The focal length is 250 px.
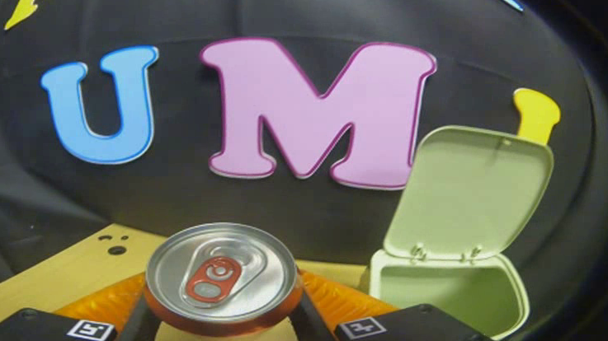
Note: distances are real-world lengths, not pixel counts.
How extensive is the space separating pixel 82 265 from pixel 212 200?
44.5cm

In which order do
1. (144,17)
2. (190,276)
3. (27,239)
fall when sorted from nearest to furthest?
1. (190,276)
2. (144,17)
3. (27,239)

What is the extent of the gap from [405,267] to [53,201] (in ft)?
2.686

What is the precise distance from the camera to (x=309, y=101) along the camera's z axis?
0.377 m

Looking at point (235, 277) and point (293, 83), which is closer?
point (235, 277)

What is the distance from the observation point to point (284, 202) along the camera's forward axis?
0.478 meters

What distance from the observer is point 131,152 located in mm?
426

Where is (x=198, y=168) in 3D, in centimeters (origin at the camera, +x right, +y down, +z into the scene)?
(-20.0, -0.6, 44.8)

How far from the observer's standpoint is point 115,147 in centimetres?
41.5

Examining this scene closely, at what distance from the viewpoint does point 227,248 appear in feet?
0.362

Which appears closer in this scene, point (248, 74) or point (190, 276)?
point (190, 276)

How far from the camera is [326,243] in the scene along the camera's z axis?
534 millimetres

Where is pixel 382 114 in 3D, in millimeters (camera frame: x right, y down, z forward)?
(134, -101, 378)

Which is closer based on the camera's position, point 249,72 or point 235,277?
point 235,277

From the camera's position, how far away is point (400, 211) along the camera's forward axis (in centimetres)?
25.7

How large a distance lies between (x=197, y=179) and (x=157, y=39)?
12.88 inches

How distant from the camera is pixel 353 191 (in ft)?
1.485

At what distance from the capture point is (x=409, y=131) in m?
0.388

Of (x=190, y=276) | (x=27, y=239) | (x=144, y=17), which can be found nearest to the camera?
(x=190, y=276)

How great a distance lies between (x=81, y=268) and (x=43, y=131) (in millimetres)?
434

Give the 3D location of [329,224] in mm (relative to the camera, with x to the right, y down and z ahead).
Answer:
(57, 121, 500)

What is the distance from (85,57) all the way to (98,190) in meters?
0.394

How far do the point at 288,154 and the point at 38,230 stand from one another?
0.799 meters
